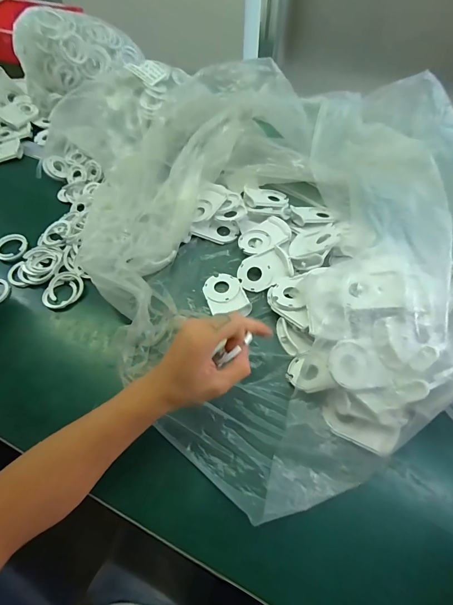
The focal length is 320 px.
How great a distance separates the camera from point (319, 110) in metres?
0.58

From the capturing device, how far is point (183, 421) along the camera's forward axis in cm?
39.0

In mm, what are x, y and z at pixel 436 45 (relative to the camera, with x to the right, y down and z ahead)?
(1032, -1262, 1593)

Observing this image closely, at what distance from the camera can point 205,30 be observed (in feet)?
6.19

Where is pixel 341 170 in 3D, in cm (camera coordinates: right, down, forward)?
(21.6, -24.7, 60.8)

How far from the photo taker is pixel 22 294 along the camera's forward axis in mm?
508

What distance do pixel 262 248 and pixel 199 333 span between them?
0.901 ft

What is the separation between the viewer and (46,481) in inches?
12.25

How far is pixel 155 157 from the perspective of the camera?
609 millimetres

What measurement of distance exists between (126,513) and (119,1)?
207.0cm

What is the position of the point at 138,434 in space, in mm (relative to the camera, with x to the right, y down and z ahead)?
(-92, 137, 337)

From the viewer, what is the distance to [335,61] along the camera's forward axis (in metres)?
1.72

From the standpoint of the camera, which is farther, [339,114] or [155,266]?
[339,114]

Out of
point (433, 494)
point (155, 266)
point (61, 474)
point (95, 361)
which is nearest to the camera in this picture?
point (61, 474)

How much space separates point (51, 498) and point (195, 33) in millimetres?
2317

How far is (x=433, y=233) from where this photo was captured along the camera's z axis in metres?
0.42

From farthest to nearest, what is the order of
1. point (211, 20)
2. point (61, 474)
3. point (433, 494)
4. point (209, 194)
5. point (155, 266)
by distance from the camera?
point (211, 20)
point (209, 194)
point (155, 266)
point (433, 494)
point (61, 474)

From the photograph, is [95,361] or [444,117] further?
[444,117]

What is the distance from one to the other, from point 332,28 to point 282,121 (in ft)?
4.95

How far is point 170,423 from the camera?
0.39m

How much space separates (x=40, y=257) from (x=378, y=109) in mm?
691

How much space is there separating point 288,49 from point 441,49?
749 millimetres

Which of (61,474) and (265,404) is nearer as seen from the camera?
(61,474)
